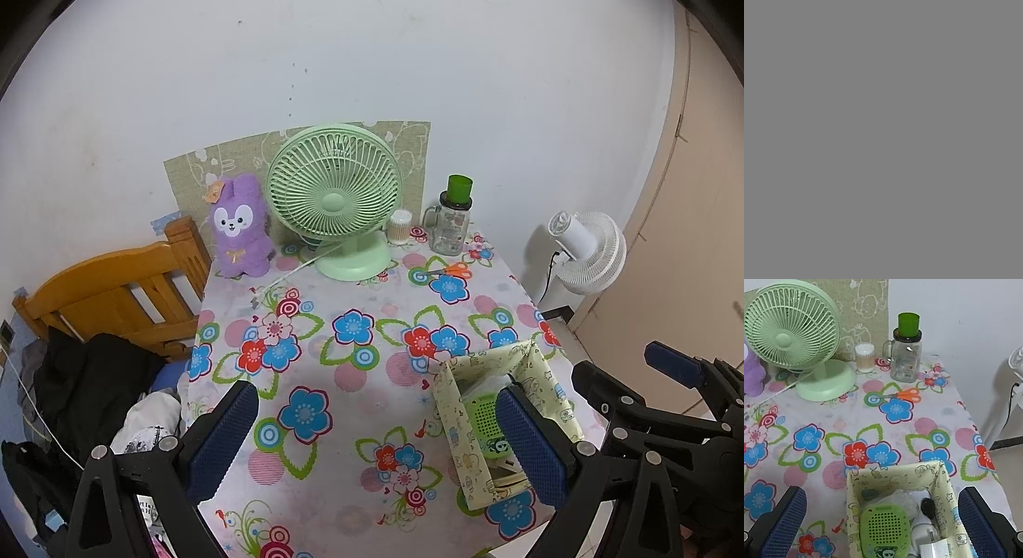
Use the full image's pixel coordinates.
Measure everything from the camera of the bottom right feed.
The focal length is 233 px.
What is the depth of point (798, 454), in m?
0.488
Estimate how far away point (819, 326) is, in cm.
39.6
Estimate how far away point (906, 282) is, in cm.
54.4
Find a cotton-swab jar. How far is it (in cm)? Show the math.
Position in the image: (865, 357)
Edge pixels: (864, 343), (865, 373)
Size in the image = √((865 − 864)² + (373 − 343)²) = 30 px
Real size ≈ 8.7 cm
Distance from the camera = focal length × real size ÷ size in the image = 233 × 8.7 ÷ 30 = 67.6 cm
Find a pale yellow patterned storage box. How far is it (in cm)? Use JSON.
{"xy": [949, 502], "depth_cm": 31.7}
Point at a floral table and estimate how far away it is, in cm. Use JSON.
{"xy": [793, 472], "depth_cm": 45.8}
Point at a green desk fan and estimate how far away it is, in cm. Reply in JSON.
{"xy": [793, 340], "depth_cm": 40.7}
